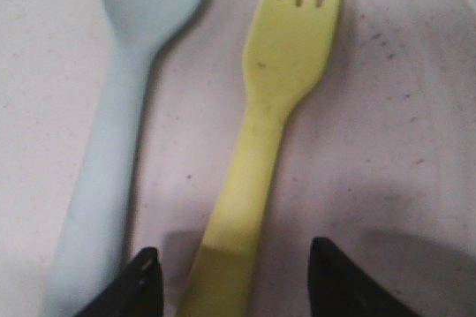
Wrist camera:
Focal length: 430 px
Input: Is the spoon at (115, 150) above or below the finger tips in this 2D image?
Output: above
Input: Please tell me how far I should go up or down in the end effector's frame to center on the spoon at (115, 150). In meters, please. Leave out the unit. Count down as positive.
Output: -0.028
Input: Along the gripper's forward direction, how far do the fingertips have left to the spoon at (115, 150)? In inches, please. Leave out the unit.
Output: 0.9
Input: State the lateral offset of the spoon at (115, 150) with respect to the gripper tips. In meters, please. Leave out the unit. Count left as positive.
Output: 0.037
